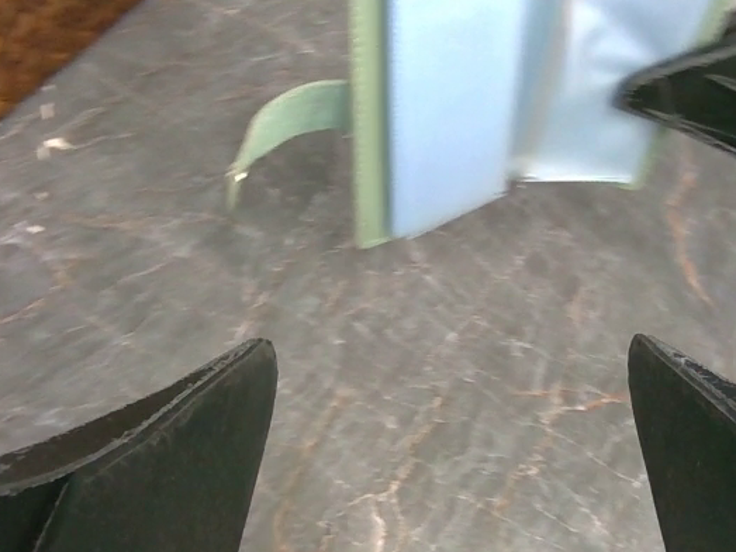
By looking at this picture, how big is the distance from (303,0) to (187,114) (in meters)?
0.120

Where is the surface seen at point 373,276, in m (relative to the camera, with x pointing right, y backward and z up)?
(0.004, -0.292, 0.000)

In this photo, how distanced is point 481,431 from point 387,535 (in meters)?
0.063

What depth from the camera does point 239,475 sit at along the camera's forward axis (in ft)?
0.427

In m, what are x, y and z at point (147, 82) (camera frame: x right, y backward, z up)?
(-0.102, -0.304, 0.091)

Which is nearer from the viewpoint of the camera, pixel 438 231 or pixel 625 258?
pixel 438 231

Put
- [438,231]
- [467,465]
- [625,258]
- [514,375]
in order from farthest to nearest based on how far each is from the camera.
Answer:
[625,258]
[438,231]
[514,375]
[467,465]

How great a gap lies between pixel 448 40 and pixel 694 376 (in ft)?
0.442

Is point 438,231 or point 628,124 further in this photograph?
point 438,231

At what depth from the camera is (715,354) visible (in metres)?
0.346

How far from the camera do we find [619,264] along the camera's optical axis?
354 mm

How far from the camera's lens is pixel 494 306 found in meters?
0.307

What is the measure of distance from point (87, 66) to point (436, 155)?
0.584 ft

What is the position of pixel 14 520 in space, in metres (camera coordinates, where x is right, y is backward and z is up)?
(-0.037, -0.070, -0.026)

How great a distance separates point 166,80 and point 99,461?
259 millimetres

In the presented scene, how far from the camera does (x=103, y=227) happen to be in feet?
0.858

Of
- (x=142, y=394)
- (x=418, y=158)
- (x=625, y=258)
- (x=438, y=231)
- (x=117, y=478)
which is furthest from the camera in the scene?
(x=625, y=258)

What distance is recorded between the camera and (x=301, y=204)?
0.979ft

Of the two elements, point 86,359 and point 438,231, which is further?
point 438,231

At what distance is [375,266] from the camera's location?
29.5cm

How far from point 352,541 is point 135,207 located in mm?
161

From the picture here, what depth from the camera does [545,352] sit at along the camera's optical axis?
0.996 ft

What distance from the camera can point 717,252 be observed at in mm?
395
